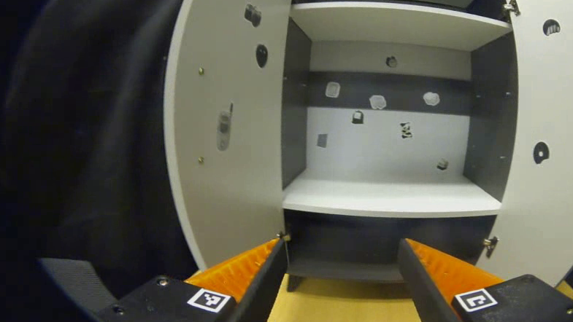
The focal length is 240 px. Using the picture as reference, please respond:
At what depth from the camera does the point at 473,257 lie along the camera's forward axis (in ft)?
1.254

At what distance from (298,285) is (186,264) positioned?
45.6 centimetres

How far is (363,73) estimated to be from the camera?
22.70 inches

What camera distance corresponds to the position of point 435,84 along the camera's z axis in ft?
1.688

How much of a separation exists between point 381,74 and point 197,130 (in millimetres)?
540

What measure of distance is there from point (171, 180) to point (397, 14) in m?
0.491

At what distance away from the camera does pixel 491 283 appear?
6.2 cm

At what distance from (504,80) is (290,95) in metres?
0.488

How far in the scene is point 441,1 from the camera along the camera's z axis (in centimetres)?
40.7

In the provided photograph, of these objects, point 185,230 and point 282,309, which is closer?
point 185,230

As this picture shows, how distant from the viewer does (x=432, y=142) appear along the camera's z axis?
55.9cm

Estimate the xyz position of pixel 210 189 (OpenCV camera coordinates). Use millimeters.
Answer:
(-84, 35, 246)

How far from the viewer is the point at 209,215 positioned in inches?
9.55

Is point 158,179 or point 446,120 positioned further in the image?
point 158,179

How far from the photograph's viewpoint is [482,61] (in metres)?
0.382

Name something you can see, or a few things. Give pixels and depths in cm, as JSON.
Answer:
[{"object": "open cabinet", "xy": [392, 95], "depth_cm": 56.7}]

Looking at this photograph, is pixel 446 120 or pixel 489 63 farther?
pixel 446 120

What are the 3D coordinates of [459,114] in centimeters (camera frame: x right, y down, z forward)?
(47.7, -14.6, 50.9)
